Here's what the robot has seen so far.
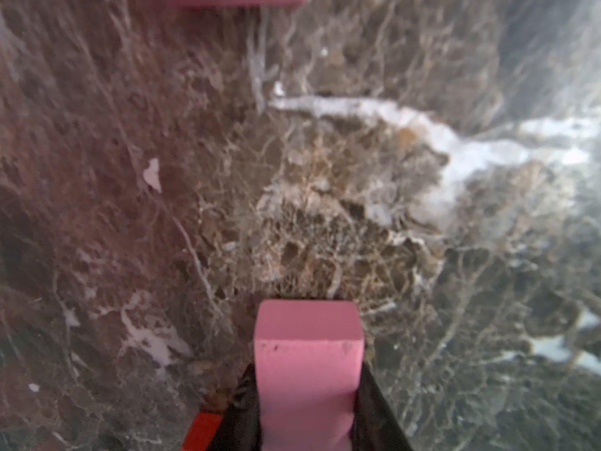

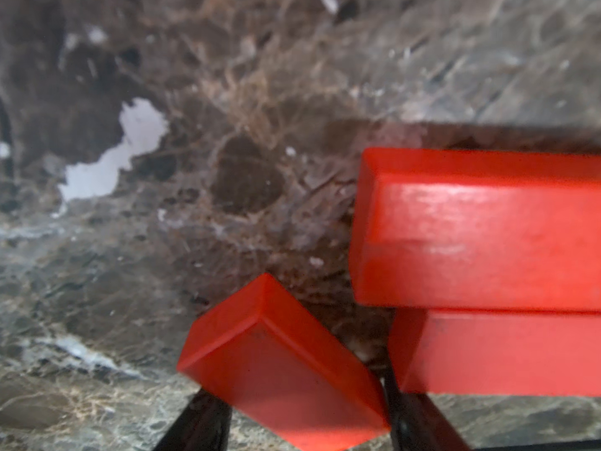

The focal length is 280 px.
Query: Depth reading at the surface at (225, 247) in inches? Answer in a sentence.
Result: The surface at (225, 247) sits about 2.8 inches away.
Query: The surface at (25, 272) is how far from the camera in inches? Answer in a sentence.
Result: It's 3.0 inches away.
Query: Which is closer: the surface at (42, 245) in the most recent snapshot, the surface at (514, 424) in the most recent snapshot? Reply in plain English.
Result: The surface at (42, 245) in the most recent snapshot, it seems.
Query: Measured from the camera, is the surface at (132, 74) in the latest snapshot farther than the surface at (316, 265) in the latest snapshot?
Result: Nope
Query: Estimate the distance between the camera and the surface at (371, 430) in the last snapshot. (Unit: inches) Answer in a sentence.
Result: It's roughly 3.3 inches from the lens.
